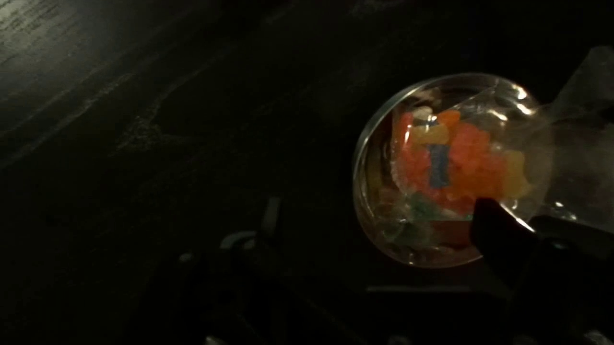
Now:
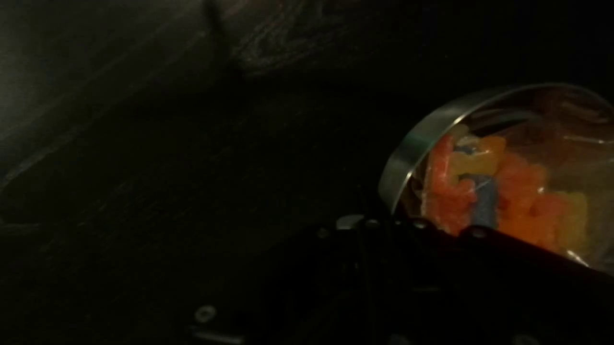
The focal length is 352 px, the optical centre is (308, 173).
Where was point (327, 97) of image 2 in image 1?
[471, 36]
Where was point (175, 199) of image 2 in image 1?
[306, 130]
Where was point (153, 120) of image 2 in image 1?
[297, 47]
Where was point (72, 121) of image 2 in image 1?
[225, 42]
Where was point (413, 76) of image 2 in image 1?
[570, 19]
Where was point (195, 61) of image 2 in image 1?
out of view
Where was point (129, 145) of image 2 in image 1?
[272, 71]
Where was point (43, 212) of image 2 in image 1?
[191, 129]
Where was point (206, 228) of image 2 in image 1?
[329, 162]
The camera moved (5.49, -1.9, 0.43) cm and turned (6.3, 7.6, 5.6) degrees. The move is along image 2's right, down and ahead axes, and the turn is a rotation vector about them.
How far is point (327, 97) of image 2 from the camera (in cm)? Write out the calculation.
In image 1: (471, 36)
Lens distortion: small
Corrected for the turn = (471, 36) rotated by (-6.3, -7.6, -5.6) degrees = (402, 72)
Shift in x = 402 - 327 = 75 px
Pixels from centre = 402 - 308 = 94 px
Depth = (focal length × move right - pixels from centre × move ahead) / shift = (352 × 5.49 - 94 × 0.43) / 75 = (1932.48 - 40.42) / 75 = 1892.06 / 75 = 25.2 cm
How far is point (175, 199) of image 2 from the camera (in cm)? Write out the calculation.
In image 1: (306, 130)
Lens distortion: small
Corrected for the turn = (306, 130) rotated by (-6.3, -7.6, -5.6) degrees = (257, 171)
Shift in x = 257 - 175 = 82 px
Pixels from centre = 257 - 308 = -51 px
Depth = (focal length × move right - pixels from centre × move ahead) / shift = (352 × 5.49 - (-51) × 0.43) / 82 = (1932.48 - (-21.93)) / 82 = 1954.41 / 82 = 23.8 cm
